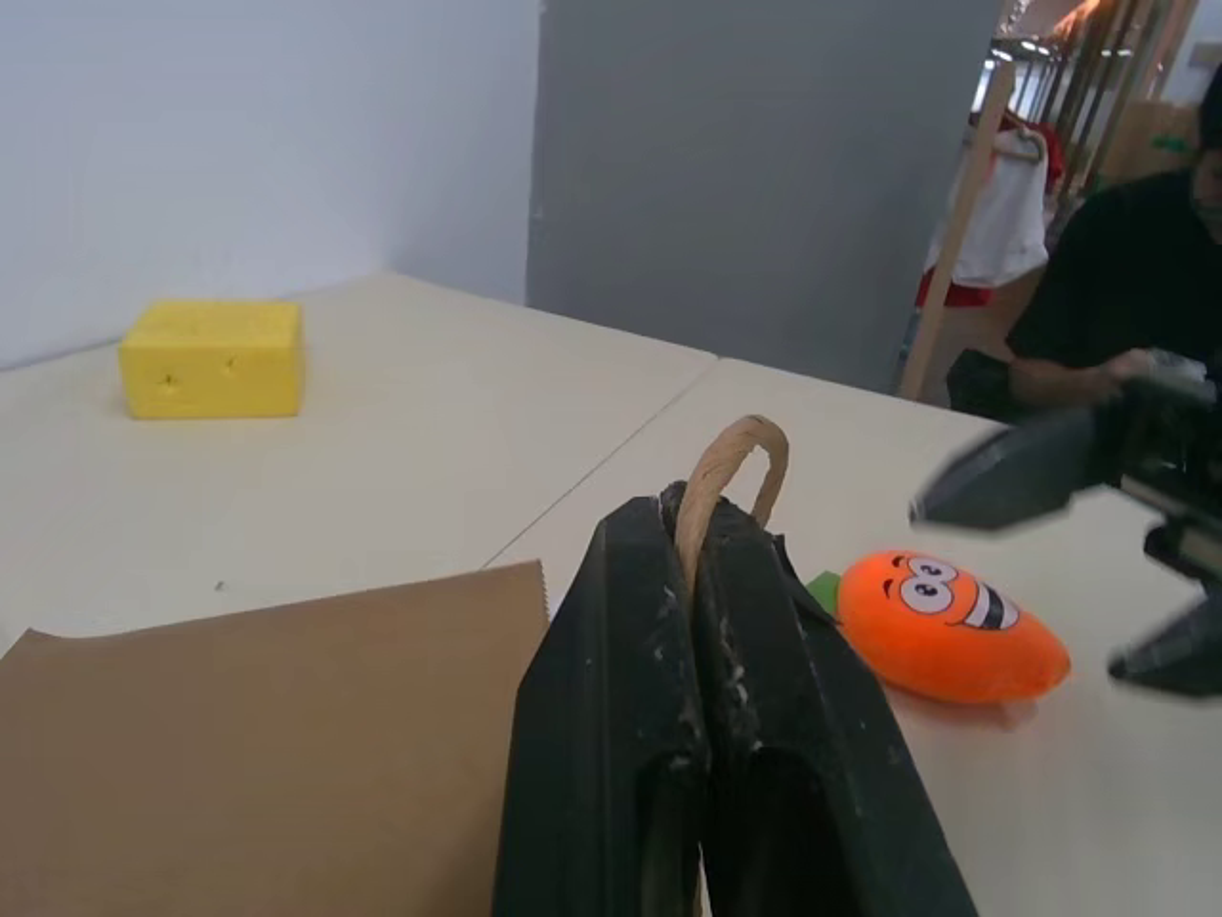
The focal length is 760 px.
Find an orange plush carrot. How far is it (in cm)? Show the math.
Location: (955, 629)
Endpoints: (909, 692), (983, 583)
Size in the image = √((983 − 909)² + (692 − 583)²) = 132 px
Physical size ≈ 5.6 cm
Distance = focal length × physical size ÷ size in the image = 760 × 5.6 ÷ 132 = 32.2 cm
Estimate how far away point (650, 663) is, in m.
0.061
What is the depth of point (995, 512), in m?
0.178
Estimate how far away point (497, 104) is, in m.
0.855
